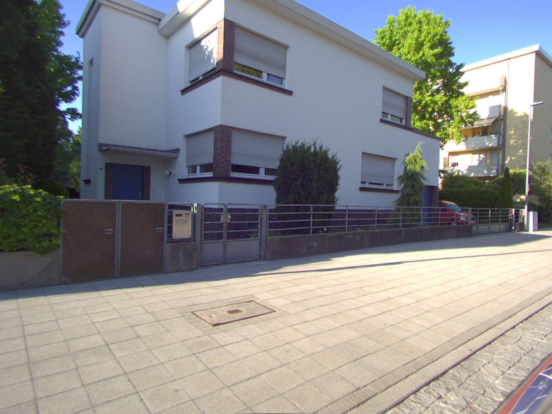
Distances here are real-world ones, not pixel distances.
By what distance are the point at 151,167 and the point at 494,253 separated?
11928mm

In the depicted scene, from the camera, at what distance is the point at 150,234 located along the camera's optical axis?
591 centimetres

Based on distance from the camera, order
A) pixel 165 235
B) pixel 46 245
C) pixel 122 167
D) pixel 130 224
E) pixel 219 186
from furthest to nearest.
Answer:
1. pixel 122 167
2. pixel 219 186
3. pixel 165 235
4. pixel 130 224
5. pixel 46 245

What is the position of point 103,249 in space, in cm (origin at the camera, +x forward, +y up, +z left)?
(543, -65, 274)

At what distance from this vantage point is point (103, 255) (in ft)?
17.9

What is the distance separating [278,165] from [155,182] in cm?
607

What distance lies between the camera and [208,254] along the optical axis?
6.78 m

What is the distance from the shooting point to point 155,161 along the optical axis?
43.5 ft

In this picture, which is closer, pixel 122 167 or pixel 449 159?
pixel 122 167

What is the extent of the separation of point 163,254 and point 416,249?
7.04m

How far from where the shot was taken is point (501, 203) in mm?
20058

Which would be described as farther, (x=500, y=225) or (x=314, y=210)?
(x=500, y=225)

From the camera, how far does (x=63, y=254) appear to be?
201 inches

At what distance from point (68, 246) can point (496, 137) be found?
37456mm

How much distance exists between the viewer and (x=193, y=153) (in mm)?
11916

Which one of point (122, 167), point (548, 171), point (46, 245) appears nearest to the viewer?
point (46, 245)

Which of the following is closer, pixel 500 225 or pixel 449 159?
pixel 500 225

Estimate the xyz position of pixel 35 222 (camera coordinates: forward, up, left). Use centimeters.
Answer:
(478, -21, 337)

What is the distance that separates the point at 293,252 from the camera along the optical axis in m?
8.08

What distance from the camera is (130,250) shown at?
570 cm

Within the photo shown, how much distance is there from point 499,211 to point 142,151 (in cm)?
1958

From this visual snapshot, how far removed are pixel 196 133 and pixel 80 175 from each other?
597 cm

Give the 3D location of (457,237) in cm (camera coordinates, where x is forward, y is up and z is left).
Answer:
(1357, -114, -719)
